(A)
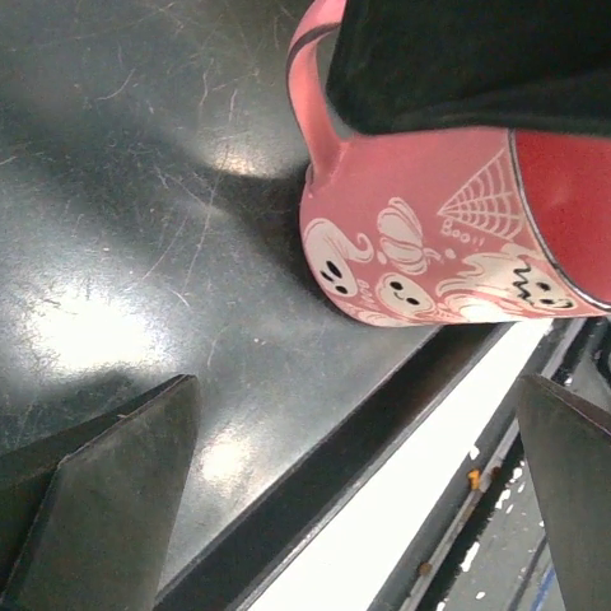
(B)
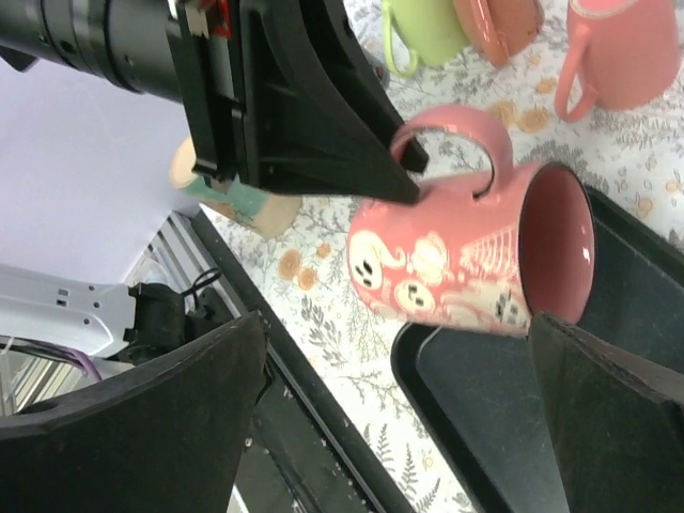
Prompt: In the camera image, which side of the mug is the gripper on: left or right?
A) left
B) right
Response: A

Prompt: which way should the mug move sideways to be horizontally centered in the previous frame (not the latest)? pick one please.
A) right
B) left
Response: B

